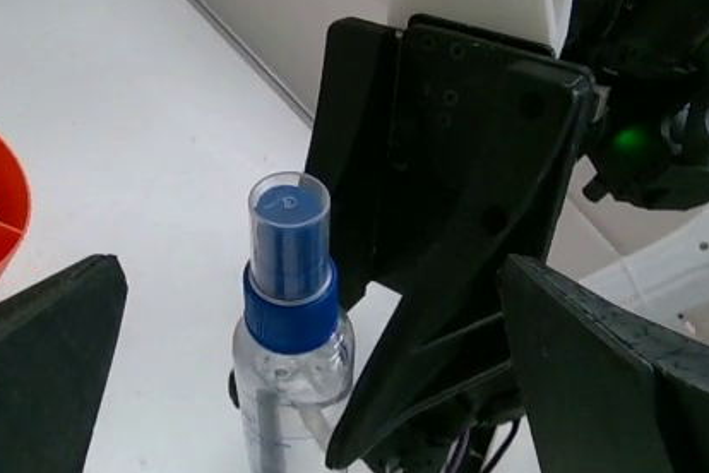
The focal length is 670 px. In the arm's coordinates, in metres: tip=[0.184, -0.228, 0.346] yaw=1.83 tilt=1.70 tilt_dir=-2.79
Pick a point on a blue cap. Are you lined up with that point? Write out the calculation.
Blue cap: at (288, 203)
Spot straight below the gripper: (310, 268)
Error right in the picture ~ -0.014 m
Error up in the picture ~ 0.001 m
Picture right, in the arm's axes = (cos(yaw), sin(yaw)) = (cos(1.83), sin(1.83)) = (-0.256, 0.967)
Picture up, in the arm's axes = (-sin(yaw), cos(yaw)) = (-0.967, -0.256)
Move = error right * picture right + error up * picture up = -0.014 * (-0.256, 0.967) + 0.001 * (-0.967, -0.256) = (0.003, -0.014) m
Goal = tip + move = (0.184, -0.228) + (0.003, -0.014) = (0.187, -0.242) m
Length of the move = sqrt(0.003**2 + (-0.014)**2) = 0.014 m
Lined up (within 0.02 m)? 0.014 < 0.02, so yes
